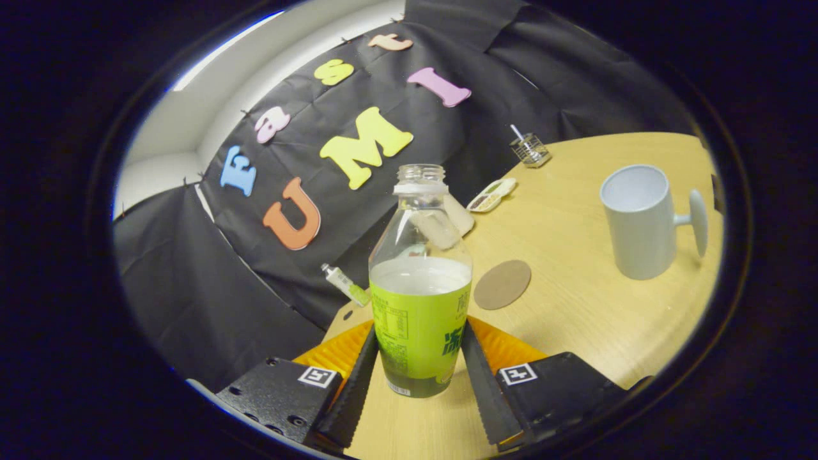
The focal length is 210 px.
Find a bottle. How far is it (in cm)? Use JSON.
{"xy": [418, 282], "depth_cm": 10.4}
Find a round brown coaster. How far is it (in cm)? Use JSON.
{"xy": [489, 299], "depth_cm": 27.8}
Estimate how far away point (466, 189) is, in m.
0.772
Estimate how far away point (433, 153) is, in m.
0.741
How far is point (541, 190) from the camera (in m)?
0.433
